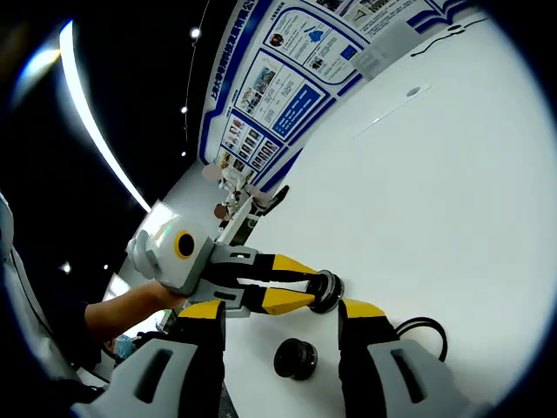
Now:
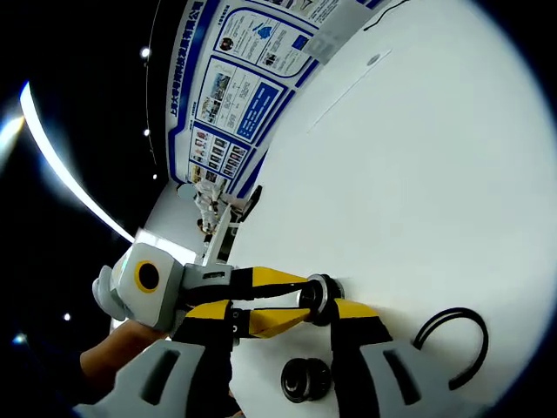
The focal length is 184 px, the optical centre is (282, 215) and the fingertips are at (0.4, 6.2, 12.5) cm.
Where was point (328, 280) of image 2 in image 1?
[334, 277]
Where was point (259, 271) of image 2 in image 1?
[280, 258]
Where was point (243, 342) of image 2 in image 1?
[253, 316]
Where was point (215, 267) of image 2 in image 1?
[242, 249]
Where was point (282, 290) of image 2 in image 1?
[294, 278]
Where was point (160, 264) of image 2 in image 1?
[197, 236]
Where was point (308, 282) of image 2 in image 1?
[318, 275]
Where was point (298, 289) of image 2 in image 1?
[307, 280]
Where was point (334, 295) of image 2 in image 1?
[337, 290]
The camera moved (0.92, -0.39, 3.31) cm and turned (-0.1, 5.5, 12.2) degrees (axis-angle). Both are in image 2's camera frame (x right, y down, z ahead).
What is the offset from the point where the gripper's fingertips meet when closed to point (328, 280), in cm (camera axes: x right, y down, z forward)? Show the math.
Same point in image 1: (334, 277)
Lens distortion: too large to triangulate
Depth by eye ≈ 13.3 cm
Right of the camera ≈ 3.6 cm
Down from the camera ≈ 5.0 cm
From the fingertips = (right, down, depth) − fingertips = (3.6, 5.0, 13.3) − (0.4, 6.2, 12.5) = (3.2, -1.2, 0.8) cm
Is that point where the fingertips would close? maybe
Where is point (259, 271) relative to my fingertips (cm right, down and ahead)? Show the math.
Same point in image 1: (280, 258)
Lens distortion: small
Corrected for the turn = (280, 258) rotated by (0.1, -5.5, -12.2) degrees = (272, 259)
Disparity in x = 272 − 259 = 13 px
Pixels from centre = 272 − 282 = -10 px
Depth = (focal length × move right − pixels from centre × move ahead) ÷ disparity = (184 × 0.92 − (-10) × 3.31) ÷ 13 = (169.28 − (-33.1)) ÷ 13 = 202.38 ÷ 13 = 15.6 cm
Right of the camera ≈ -1.9 cm
Down from the camera ≈ 4.9 cm
From the fingertips = (right, down, depth) − fingertips = (-1.9, 4.9, 15.6) − (0.4, 6.2, 12.5) = (-2.3, -1.3, 3.1) cm
Is that point where the fingertips would close? no
